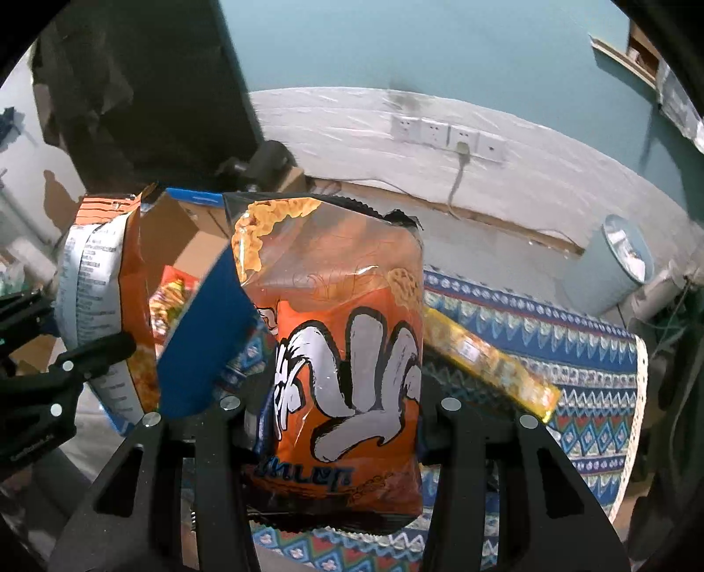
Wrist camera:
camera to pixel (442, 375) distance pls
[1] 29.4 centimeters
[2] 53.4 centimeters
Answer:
1
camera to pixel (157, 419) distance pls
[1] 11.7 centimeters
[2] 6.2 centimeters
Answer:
2
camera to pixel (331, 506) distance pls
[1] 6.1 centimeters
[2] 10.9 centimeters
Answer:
1
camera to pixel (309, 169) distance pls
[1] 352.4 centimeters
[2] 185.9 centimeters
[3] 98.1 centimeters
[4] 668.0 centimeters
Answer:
3
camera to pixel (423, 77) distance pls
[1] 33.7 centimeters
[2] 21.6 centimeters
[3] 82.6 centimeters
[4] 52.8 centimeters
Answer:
4
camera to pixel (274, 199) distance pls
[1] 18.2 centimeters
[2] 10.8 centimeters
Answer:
2
